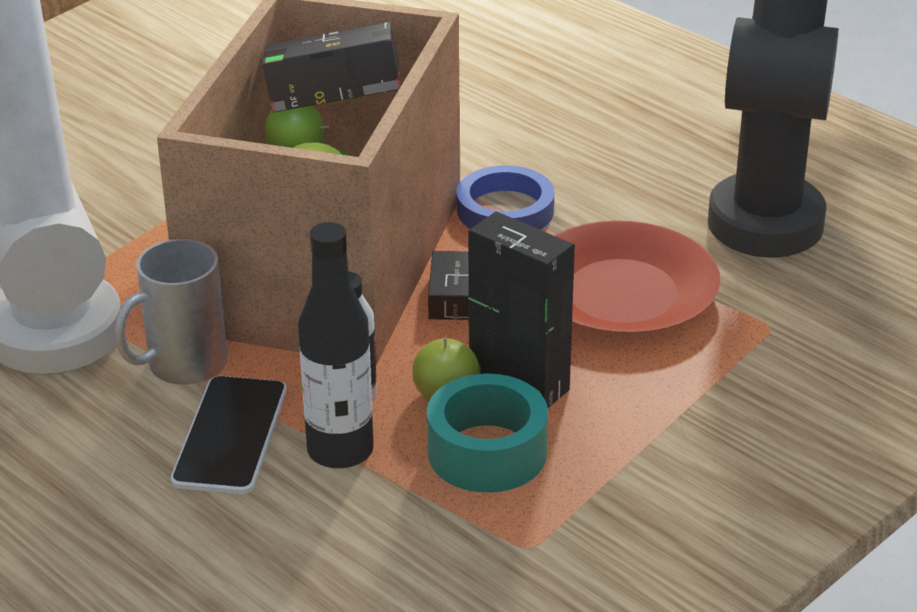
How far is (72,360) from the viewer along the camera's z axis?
70.74 inches

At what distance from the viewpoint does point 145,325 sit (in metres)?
1.78

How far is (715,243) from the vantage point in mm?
1973

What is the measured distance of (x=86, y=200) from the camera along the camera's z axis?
2047 millimetres

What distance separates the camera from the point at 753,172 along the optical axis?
6.315ft

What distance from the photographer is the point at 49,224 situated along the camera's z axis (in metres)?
1.72

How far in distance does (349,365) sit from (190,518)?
0.19 m

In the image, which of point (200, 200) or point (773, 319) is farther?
point (773, 319)

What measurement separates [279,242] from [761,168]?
50.1cm

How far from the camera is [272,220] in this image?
1.75 m

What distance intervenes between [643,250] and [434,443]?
39.0 cm

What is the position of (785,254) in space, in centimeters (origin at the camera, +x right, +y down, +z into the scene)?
(33.2, -5.2, 194.6)

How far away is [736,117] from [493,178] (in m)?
0.32

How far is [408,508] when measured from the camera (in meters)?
1.65

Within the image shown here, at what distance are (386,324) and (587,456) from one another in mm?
249

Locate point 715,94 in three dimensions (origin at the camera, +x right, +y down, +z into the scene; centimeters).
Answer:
(29.7, -24.4, 221.9)

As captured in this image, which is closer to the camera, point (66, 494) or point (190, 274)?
point (66, 494)

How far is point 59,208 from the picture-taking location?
1.74m

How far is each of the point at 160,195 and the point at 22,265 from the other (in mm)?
341

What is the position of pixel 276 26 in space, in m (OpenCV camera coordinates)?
(-0.185, -0.285, 1.955)
